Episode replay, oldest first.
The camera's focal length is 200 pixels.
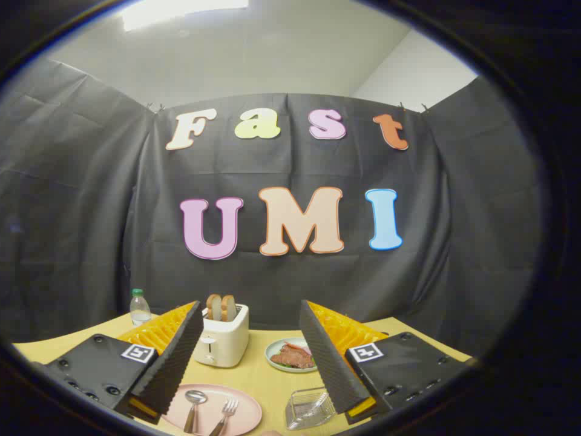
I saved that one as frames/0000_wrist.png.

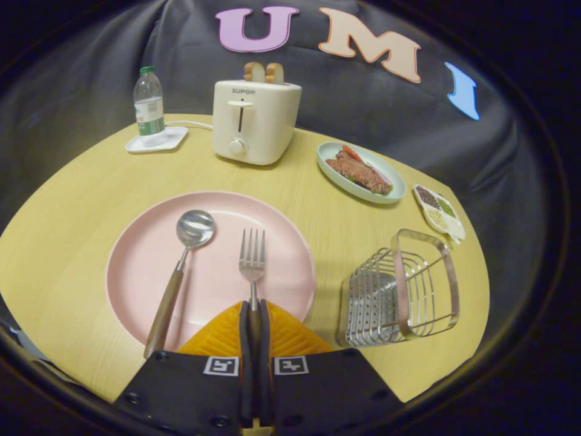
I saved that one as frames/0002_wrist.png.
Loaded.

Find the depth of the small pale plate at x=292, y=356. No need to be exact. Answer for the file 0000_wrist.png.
Approximately 426 millimeters.

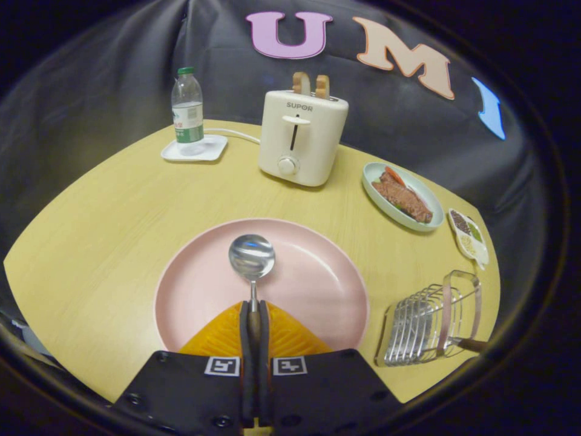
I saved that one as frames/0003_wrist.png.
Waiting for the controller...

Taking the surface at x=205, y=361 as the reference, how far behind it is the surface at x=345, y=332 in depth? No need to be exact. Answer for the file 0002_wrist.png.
121 millimeters farther.

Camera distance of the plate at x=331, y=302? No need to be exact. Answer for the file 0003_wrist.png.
The depth is 197 millimeters.

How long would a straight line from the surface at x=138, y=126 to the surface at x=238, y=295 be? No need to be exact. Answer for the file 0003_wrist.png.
That's roughly 927 millimeters.

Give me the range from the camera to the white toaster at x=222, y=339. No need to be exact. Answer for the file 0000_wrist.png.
366 millimeters, roughly.

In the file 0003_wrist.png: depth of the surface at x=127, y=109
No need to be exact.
Maybe 494 millimeters.

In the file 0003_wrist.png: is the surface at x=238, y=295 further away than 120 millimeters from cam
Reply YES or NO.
YES

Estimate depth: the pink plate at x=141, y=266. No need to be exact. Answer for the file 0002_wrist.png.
Roughly 165 millimeters.

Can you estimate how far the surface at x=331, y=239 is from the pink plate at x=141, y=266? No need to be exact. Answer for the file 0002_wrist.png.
Best guess: 247 millimeters.

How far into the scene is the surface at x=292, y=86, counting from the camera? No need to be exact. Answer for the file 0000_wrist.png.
1271 millimeters, roughly.

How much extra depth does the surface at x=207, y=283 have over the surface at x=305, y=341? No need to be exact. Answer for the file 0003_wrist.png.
That's about 100 millimeters.

